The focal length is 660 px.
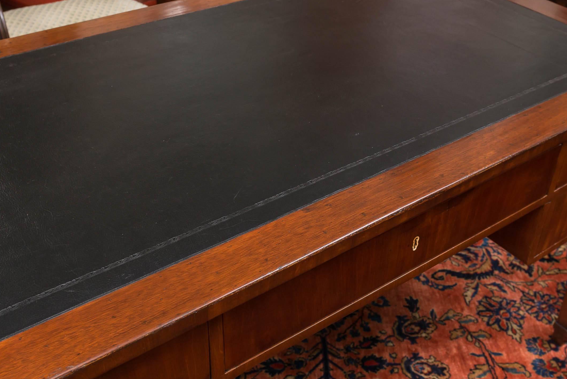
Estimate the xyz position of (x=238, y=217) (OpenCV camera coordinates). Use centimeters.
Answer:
(-7, 4, 106)

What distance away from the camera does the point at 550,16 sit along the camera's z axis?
1785 millimetres

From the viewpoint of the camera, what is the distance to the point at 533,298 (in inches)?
88.4

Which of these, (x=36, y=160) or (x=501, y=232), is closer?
(x=36, y=160)

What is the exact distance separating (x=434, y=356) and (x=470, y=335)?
0.16m

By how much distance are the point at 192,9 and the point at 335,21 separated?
39cm

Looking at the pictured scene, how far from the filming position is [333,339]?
2.08 metres

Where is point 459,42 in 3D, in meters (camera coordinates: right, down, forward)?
(0.44, -0.37, 1.64)

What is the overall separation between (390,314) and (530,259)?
67cm

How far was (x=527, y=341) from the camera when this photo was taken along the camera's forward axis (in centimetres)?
209

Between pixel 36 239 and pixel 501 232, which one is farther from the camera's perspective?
pixel 501 232

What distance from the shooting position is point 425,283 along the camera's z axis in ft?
7.53

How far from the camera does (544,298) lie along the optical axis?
7.37ft

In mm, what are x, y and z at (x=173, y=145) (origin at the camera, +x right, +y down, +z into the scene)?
(-203, -83, 1227)

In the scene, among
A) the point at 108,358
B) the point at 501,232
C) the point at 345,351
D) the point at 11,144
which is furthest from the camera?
the point at 345,351

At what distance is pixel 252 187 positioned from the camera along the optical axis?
1.12m

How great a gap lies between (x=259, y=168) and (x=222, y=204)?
12 cm

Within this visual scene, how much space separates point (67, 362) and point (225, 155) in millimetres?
490

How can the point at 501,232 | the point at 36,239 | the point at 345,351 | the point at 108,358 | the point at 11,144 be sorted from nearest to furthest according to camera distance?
the point at 108,358 → the point at 36,239 → the point at 11,144 → the point at 501,232 → the point at 345,351

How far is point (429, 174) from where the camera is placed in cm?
117

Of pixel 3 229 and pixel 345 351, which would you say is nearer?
pixel 3 229

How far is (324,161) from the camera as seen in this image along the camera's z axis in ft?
3.92

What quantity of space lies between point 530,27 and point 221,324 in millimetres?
1217
